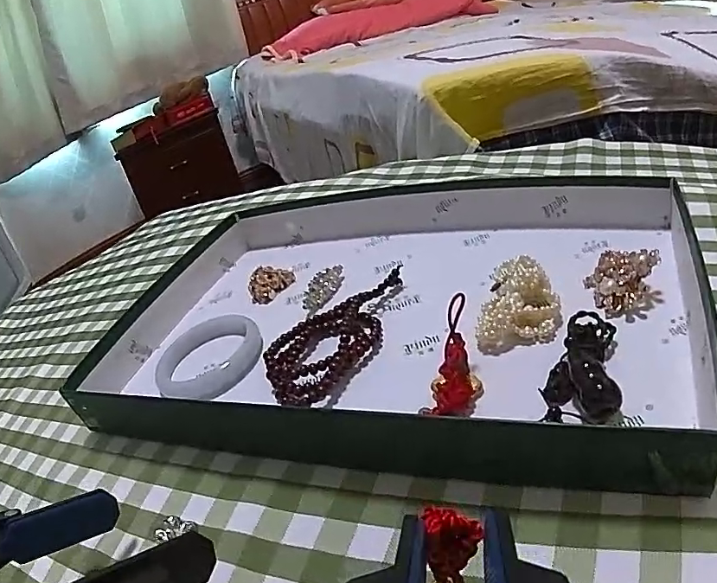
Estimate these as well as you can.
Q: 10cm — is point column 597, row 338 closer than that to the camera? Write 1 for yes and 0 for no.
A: 0
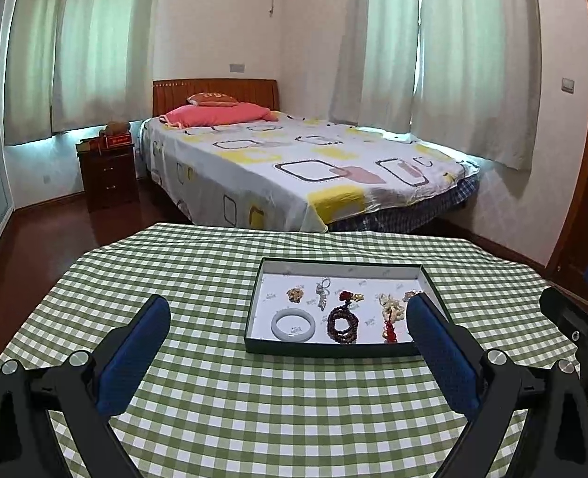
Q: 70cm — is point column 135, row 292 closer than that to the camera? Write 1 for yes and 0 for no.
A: 1
